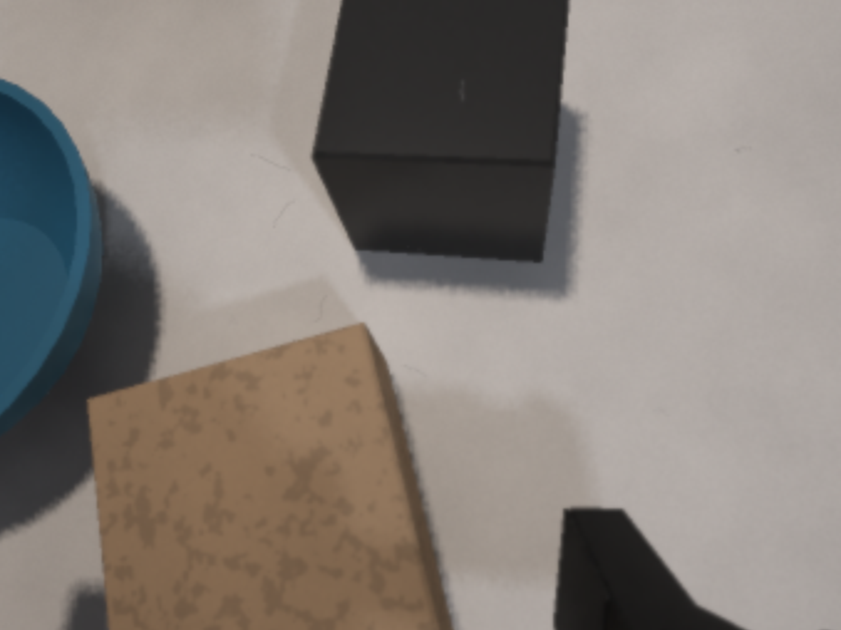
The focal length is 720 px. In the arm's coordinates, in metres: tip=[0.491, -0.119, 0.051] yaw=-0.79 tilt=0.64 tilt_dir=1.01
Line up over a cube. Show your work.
Cube: at (445, 107)
Spot straight below the gripper: (277, 564)
Offset right in the picture ≈ 0.031 m
Offset up in the picture ≈ 0.076 m
Picture right, in the arm's axes = (cos(yaw), sin(yaw)) = (cos(-0.79), sin(-0.79)) = (0.704, -0.710)
Picture up, in the arm's axes = (-sin(yaw), cos(yaw)) = (0.710, 0.704)
Move = offset right × picture right + offset up × picture up = 0.031 × (0.704, -0.710) + 0.076 × (0.710, 0.704) = (0.076, 0.031) m
New position = tip + move = (0.491, -0.119) + (0.076, 0.031) = (0.567, -0.088) m
Length of the move = √(0.076² + 0.031²) = 0.082 m
Lined up before moving (within 0.02 m)? 0.082 ≥ 0.02, so no
